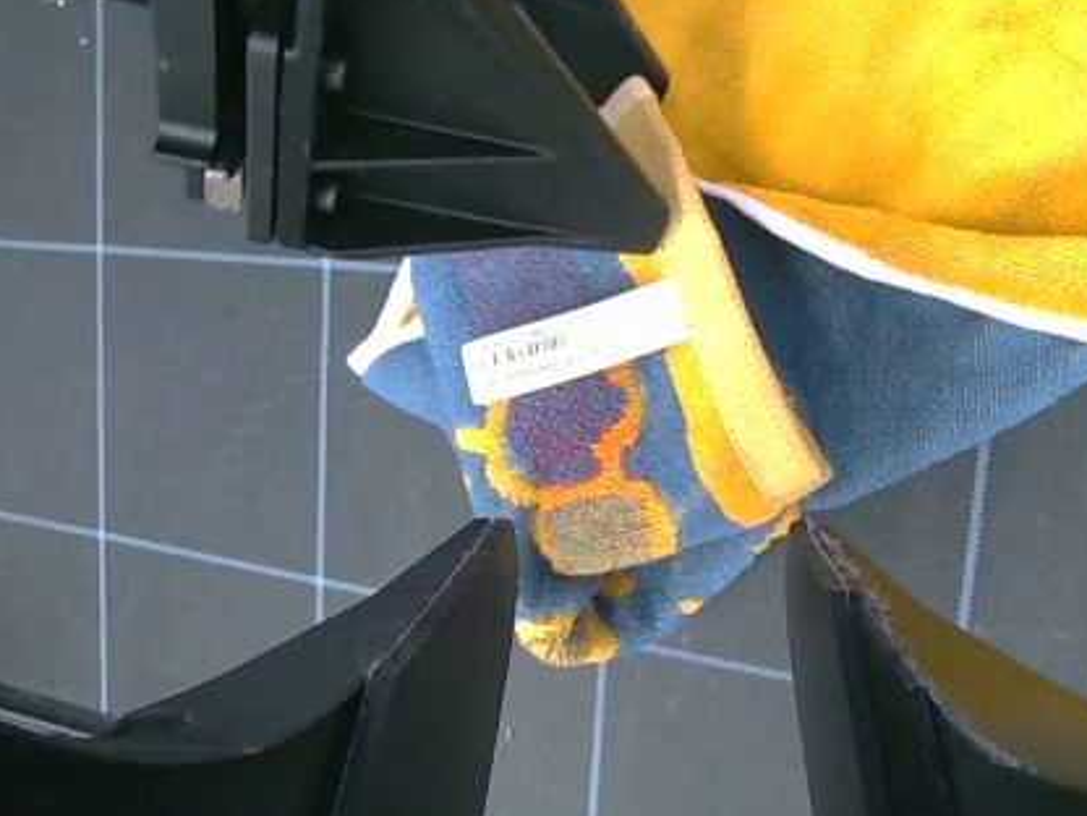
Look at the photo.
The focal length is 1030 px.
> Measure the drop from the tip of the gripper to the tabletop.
I'd estimate 14.1 centimetres.
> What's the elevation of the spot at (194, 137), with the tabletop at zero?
Its height is 13.4 centimetres.
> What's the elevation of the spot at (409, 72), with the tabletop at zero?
Its height is 11.5 centimetres.
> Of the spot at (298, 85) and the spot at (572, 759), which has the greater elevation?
The spot at (298, 85) is higher.
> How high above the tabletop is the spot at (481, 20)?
Its height is 12.1 centimetres.
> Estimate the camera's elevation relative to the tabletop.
It's 27.6 centimetres up.
